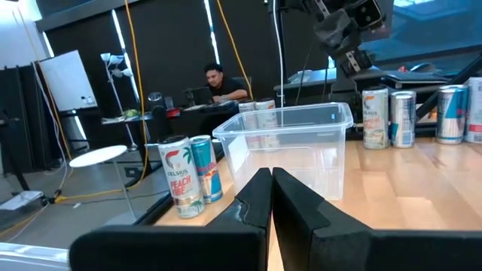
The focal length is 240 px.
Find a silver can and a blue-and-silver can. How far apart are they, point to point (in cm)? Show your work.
Silver can: at (402, 98), depth ≈ 57.4 cm
Blue-and-silver can: at (453, 93), depth ≈ 55.0 cm
Gap in the image plane ≈ 10.1 cm
Depth gap = 57.4 − 55.0 = 2.4 cm
Total distance = √(gap in the image plane² + depth gap²) = √(10.1² + 2.4²) = 10.4 cm
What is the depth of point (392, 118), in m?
0.607
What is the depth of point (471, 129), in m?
0.561
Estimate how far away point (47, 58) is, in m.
4.085
